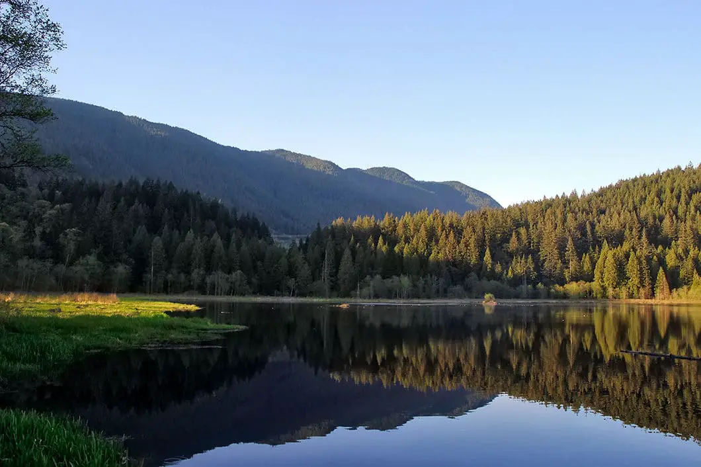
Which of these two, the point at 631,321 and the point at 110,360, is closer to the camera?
the point at 110,360

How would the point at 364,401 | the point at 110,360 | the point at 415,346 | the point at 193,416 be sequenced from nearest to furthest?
1. the point at 193,416
2. the point at 364,401
3. the point at 110,360
4. the point at 415,346

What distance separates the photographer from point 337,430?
21.2 metres

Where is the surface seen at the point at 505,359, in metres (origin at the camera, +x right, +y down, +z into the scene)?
(11.52, 9.36, 39.72)

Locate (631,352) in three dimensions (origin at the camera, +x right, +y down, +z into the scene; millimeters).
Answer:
(21226, 8975, 40438)

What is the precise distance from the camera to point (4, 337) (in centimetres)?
2722

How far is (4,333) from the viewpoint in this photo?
92.1ft

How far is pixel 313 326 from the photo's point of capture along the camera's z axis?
67188 mm

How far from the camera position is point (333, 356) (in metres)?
41.5

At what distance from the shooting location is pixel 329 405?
1018 inches

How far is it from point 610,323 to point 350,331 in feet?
125

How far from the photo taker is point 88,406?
2195 cm

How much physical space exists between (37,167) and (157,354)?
15360 mm

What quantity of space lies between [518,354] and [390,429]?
76.4ft

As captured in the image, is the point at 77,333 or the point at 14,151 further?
the point at 77,333

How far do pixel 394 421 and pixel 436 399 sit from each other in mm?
4869

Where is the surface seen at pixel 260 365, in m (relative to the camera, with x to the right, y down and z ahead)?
(-6.09, 8.90, 36.06)

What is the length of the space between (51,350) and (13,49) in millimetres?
15364

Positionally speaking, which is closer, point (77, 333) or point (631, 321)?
point (77, 333)

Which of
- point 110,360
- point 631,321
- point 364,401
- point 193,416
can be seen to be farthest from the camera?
point 631,321

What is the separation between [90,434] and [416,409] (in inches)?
564

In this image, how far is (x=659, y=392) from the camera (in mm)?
27625

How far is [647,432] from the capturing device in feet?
70.2
